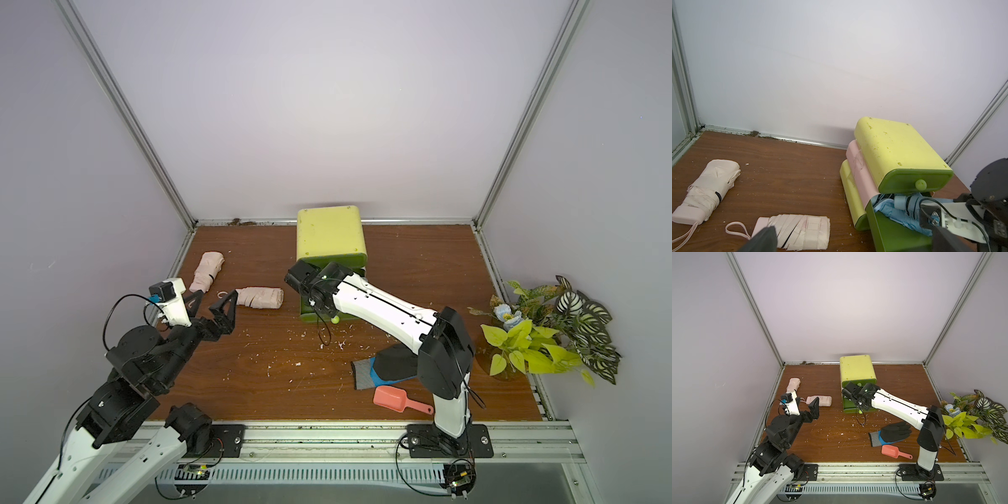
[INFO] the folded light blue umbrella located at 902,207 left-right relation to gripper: Right
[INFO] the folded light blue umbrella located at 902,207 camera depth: 35.9 centimetres
